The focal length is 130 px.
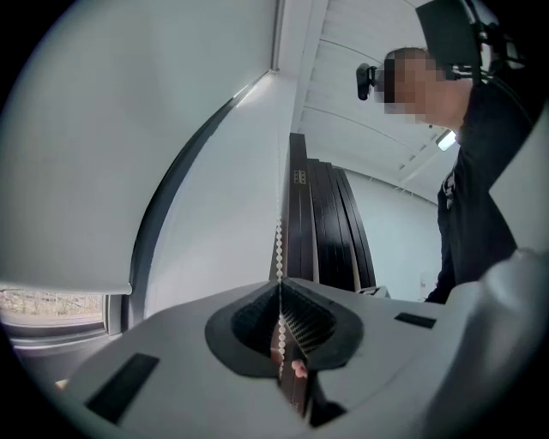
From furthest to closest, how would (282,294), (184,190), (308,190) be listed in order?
1. (308,190)
2. (184,190)
3. (282,294)

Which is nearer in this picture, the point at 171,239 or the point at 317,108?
the point at 171,239

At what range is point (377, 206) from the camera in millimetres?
1610

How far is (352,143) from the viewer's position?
4.709ft

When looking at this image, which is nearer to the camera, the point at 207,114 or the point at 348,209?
the point at 207,114

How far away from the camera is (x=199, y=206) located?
10.39 inches

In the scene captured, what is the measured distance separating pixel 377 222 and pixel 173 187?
204.8 centimetres

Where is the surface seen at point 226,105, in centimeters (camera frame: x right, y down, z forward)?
(-17.9, -41.1, 36.4)

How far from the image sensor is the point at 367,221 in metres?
1.495

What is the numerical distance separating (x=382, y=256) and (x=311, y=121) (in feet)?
6.195

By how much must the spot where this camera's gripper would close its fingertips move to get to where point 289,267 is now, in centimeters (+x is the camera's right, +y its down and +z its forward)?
(2.2, 5.5, 16.9)

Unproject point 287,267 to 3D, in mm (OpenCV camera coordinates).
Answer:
(26, 110, 277)

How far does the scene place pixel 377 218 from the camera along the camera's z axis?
60.37 inches

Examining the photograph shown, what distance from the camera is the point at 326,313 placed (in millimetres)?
62

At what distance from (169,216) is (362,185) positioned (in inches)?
86.29

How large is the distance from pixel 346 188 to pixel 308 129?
1339mm

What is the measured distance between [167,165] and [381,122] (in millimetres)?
1986

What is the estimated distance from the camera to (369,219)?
1515 mm

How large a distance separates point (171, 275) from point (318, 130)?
187.3 cm

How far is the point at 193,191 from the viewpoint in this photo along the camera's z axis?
0.273 metres

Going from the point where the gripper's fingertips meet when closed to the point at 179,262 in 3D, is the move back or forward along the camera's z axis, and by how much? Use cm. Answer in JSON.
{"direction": "forward", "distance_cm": 10.4}

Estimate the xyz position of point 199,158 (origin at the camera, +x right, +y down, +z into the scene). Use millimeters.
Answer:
(-210, -167, 306)

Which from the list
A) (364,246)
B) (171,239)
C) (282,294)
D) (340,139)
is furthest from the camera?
(340,139)

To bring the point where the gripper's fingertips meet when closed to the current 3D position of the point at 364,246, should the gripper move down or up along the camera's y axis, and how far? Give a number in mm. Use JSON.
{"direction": "down", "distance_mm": 52}

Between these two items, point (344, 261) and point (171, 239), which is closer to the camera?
point (171, 239)

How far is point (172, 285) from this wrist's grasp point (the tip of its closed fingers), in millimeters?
239

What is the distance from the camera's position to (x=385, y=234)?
1.450 metres
